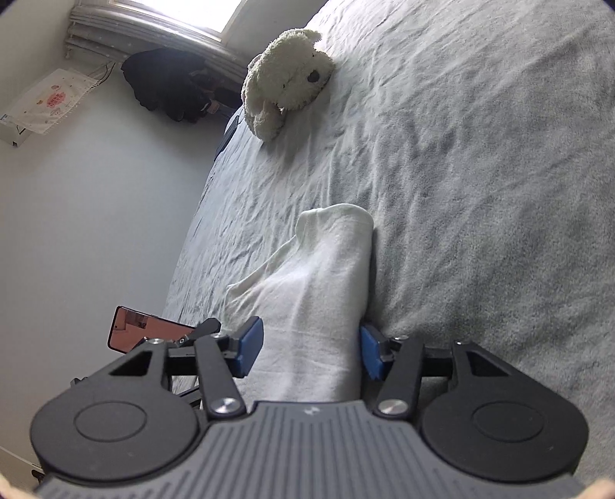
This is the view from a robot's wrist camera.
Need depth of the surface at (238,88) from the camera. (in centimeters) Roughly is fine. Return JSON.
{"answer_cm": 218}
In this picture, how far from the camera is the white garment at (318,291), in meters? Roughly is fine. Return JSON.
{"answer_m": 0.16}
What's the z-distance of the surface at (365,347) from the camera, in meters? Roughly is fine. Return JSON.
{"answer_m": 0.11}
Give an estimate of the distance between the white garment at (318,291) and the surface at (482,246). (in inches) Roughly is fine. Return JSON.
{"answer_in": 4}
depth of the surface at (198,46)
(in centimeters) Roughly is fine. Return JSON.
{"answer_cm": 178}
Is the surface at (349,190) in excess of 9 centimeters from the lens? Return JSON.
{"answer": true}
